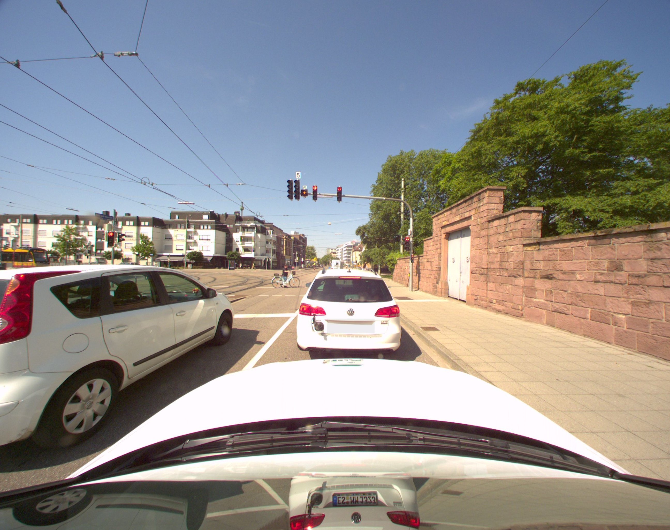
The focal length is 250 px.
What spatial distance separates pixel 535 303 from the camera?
5984 millimetres

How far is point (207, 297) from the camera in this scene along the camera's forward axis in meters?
4.31

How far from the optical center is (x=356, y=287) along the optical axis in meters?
4.01

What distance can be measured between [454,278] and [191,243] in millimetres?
69605

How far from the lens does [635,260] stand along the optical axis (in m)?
3.96

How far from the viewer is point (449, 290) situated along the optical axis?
11.2 meters

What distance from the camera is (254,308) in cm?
871

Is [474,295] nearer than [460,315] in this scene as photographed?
No

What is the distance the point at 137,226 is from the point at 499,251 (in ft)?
254

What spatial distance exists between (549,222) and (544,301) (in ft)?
42.7

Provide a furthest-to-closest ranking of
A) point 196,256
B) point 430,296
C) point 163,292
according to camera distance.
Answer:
point 196,256, point 430,296, point 163,292

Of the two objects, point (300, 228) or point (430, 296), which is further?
point (300, 228)

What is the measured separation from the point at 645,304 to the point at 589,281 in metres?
0.89

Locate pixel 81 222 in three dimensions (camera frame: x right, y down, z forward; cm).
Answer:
(-6388, -990, 6194)

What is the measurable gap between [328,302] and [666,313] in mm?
4820

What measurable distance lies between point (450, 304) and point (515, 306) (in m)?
2.69

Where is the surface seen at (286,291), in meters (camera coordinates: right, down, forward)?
(-3.06, 1.56, 14.40)

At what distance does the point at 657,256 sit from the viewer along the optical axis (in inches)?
146

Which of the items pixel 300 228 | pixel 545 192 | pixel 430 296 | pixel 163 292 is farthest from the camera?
pixel 300 228

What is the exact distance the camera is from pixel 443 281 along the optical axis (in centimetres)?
1147

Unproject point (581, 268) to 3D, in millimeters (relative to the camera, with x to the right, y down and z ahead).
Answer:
(4692, 101, 4866)

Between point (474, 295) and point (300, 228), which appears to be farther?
point (300, 228)

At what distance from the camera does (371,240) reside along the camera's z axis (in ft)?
98.9
